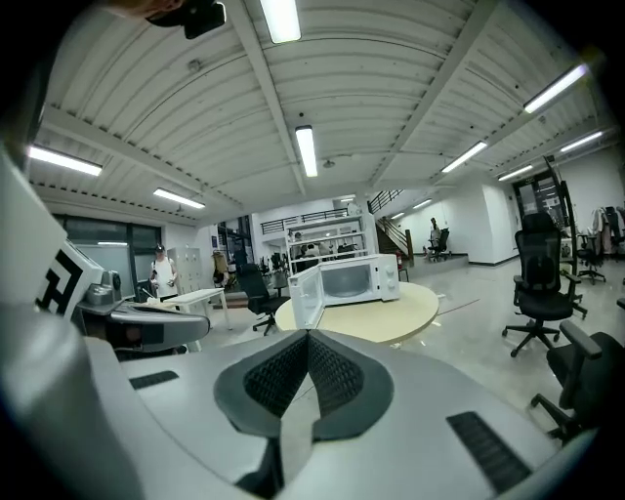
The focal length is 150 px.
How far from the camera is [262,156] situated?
7.405 feet

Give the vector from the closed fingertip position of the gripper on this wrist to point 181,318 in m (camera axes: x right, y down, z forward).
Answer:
(-0.121, 0.008, 0.007)

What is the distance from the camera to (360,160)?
276.3 cm

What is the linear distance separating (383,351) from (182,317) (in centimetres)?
17.7

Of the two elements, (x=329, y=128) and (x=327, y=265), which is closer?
(x=327, y=265)

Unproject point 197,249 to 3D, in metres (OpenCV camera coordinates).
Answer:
(-3.559, -0.263, 4.059)

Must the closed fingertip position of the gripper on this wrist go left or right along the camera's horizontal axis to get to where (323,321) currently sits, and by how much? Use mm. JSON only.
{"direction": "right", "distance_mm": 75}

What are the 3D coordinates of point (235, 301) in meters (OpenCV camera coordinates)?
(-2.087, 1.235, 3.856)

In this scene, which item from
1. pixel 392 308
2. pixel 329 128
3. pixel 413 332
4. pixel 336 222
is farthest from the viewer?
pixel 336 222

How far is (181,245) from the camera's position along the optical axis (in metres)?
3.551

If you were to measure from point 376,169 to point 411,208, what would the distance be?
2.433m

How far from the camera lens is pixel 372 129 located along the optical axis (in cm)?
185.8

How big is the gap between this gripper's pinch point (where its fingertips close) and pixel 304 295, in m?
0.452

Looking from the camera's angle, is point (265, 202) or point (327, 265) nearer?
point (327, 265)

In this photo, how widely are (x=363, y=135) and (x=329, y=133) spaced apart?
0.613 metres

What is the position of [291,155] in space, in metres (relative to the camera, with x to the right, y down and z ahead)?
(-0.297, -1.675, 2.138)

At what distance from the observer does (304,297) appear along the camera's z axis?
21.46 inches

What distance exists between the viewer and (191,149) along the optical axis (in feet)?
5.187

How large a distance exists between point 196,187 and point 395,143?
3.984 m

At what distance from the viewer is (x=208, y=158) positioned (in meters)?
1.909

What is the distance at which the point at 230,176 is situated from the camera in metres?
2.613

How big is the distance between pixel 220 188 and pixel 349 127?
294.2 cm

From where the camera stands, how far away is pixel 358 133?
6.403 feet

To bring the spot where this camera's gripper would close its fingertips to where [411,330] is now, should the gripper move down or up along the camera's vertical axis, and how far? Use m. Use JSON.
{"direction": "down", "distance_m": 0.218}

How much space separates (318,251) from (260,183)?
240.0 cm

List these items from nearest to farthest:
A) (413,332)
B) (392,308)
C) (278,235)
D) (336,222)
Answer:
(413,332) → (392,308) → (336,222) → (278,235)

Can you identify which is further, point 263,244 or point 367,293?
point 263,244
